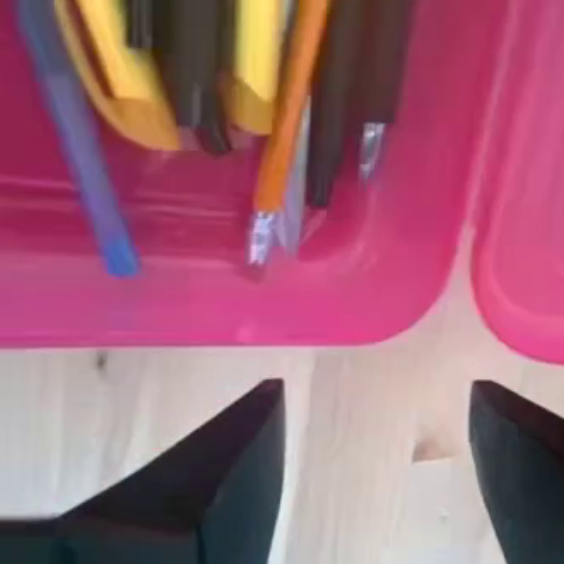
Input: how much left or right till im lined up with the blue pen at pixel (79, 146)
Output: Left by 2.4 inches.
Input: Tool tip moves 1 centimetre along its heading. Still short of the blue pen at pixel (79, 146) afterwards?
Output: Yes.
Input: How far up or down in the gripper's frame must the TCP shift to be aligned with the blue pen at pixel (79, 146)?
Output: Up by 1.8 inches.
